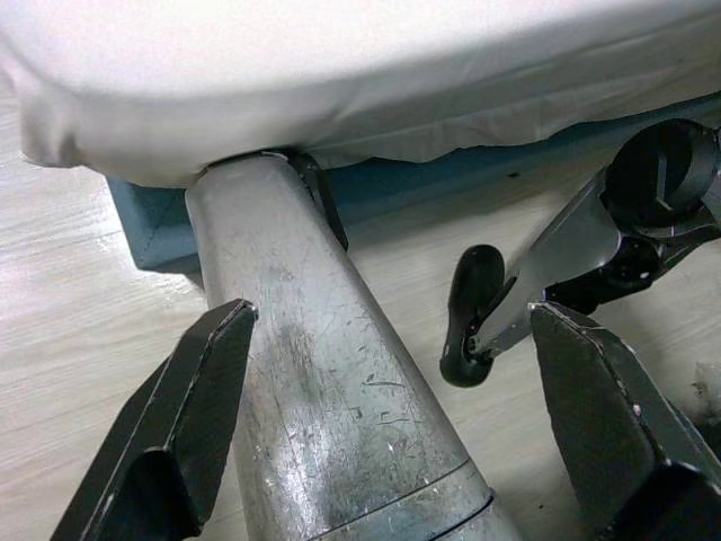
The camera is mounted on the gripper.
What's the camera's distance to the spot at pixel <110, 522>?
About 2.4 in from the camera.
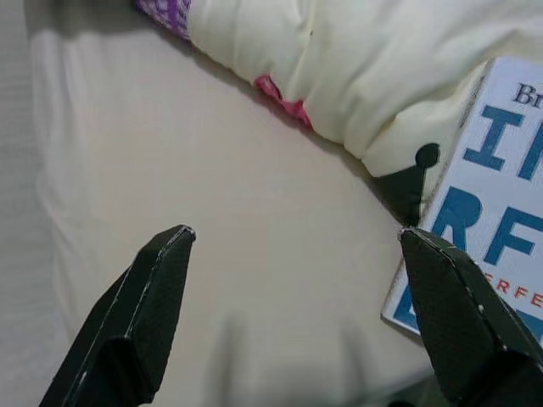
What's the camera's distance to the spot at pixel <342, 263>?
About 10.6 in from the camera.
